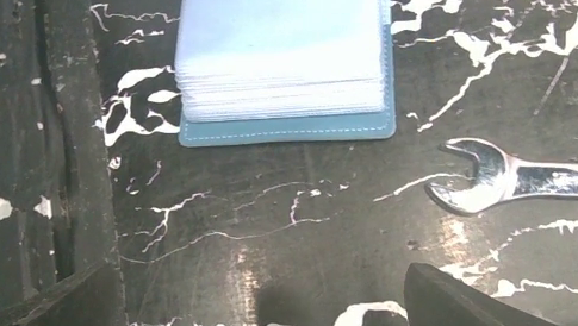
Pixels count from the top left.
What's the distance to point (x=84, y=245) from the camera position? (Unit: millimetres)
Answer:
262 millimetres
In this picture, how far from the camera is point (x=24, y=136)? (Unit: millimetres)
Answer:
285 millimetres
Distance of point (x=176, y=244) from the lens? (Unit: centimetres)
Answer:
25.1 centimetres
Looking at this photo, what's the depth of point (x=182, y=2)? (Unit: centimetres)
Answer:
26.2 centimetres
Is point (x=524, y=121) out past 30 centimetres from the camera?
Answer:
no
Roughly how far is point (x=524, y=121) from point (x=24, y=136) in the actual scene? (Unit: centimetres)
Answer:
25.8 centimetres
